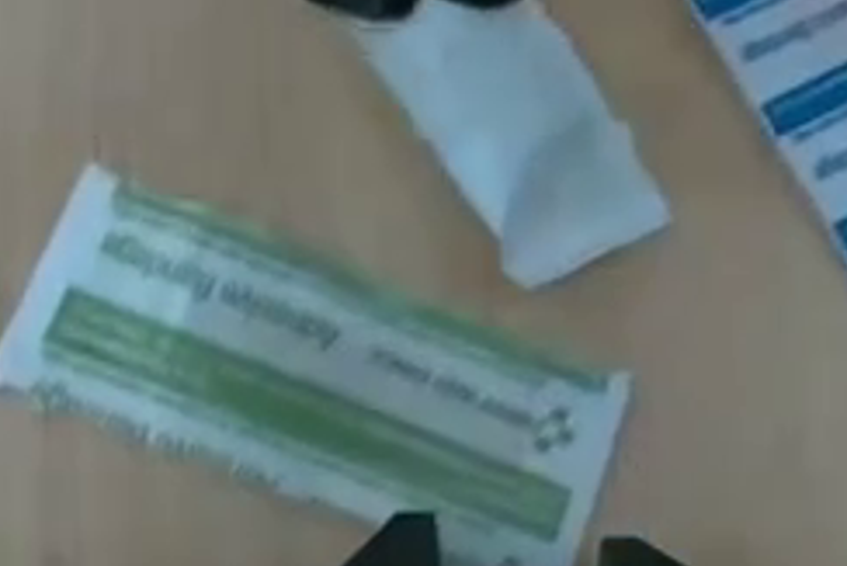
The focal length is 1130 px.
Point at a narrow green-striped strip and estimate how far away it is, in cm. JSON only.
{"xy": [171, 359], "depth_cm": 11.2}
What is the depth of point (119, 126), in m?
0.117
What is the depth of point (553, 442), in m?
0.115
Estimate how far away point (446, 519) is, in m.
0.112
